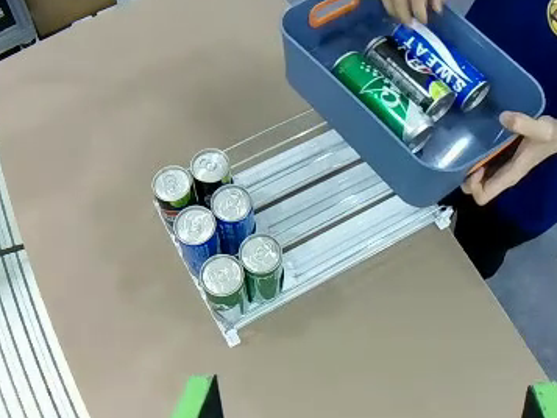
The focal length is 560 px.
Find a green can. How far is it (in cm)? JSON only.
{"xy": [392, 106], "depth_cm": 63.1}
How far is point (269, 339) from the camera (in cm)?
75.8
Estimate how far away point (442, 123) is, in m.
0.676
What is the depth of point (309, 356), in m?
0.756
